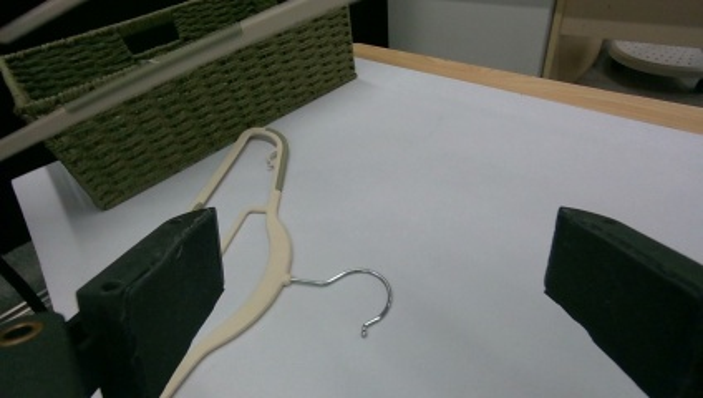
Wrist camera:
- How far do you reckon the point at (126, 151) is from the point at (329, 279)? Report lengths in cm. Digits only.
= 25.8
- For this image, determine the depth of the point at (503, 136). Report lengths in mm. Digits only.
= 370
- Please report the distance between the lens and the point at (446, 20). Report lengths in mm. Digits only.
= 1513
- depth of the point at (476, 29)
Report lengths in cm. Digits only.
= 145.1
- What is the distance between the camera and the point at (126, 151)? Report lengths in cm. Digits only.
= 36.6
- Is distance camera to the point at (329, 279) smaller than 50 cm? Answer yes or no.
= yes
